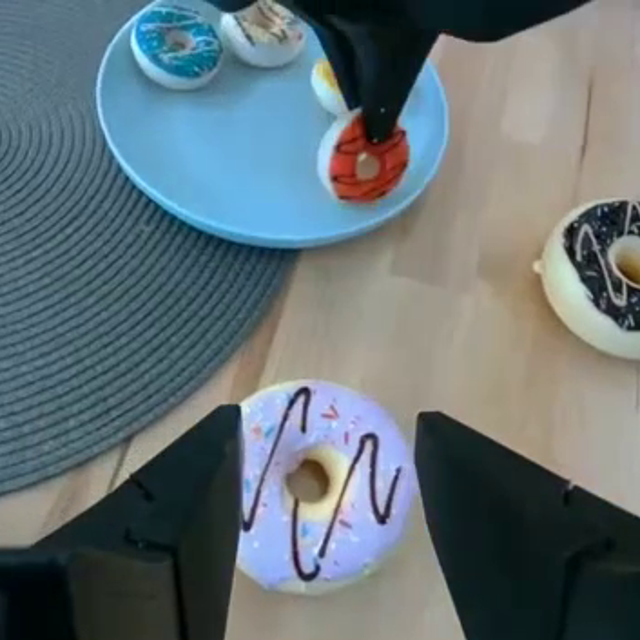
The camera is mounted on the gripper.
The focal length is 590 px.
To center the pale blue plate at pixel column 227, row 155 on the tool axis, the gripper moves 0.04 m left and 0.04 m up.
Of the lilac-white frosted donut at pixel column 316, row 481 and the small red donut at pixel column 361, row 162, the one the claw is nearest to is the lilac-white frosted donut.
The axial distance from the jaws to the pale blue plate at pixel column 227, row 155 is 0.24 m.
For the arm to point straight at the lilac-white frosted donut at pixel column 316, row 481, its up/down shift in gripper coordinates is 0.08 m down.
